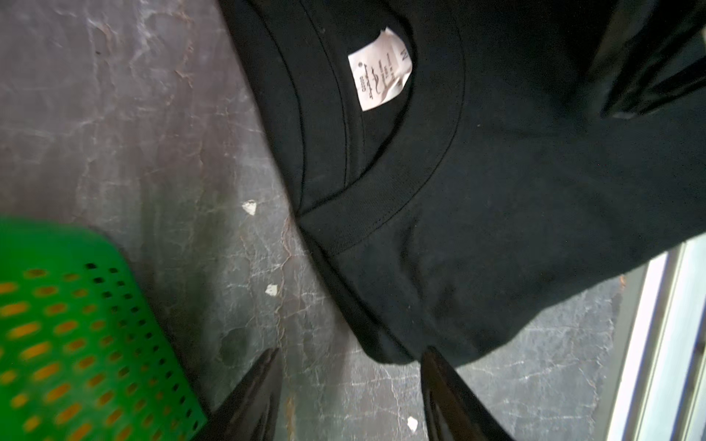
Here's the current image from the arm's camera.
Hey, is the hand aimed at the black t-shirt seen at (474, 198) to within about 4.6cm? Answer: no
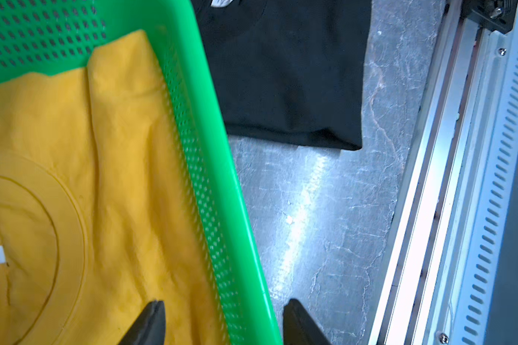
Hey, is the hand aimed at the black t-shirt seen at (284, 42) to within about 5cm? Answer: no
